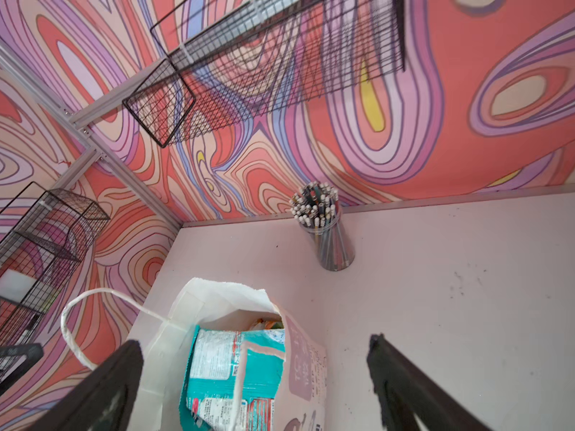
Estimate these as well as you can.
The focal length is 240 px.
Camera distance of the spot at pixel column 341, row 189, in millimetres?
approx. 640 mm

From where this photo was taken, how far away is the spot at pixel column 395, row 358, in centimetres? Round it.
approx. 8 cm

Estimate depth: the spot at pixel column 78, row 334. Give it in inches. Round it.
approx. 24 in

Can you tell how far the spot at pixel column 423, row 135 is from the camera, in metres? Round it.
approx. 0.51 m

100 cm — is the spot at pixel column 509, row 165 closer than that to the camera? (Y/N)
Y

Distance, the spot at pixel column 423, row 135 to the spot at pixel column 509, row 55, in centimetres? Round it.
approx. 14 cm

